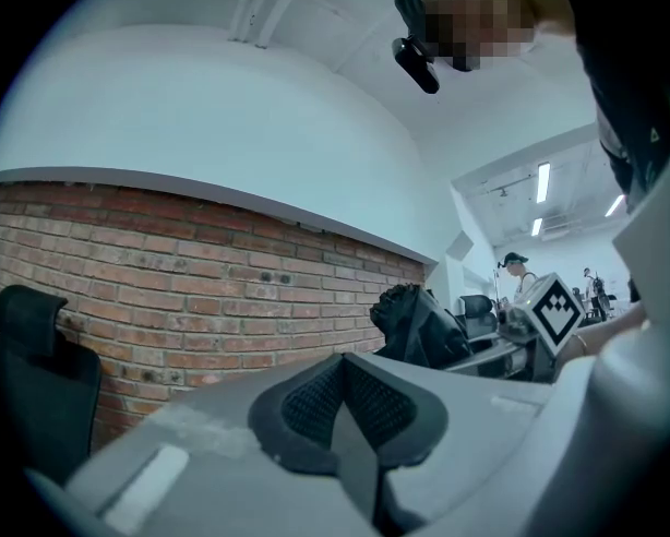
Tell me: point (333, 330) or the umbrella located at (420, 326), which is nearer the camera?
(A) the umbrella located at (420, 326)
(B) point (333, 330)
A
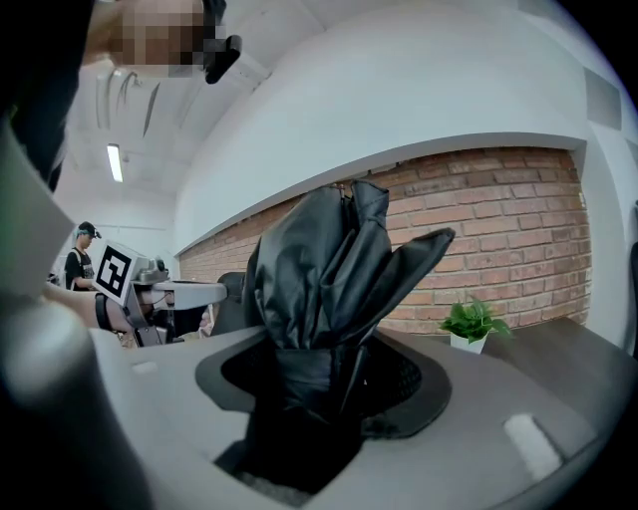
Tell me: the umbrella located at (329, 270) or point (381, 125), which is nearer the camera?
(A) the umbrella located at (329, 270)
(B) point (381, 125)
A
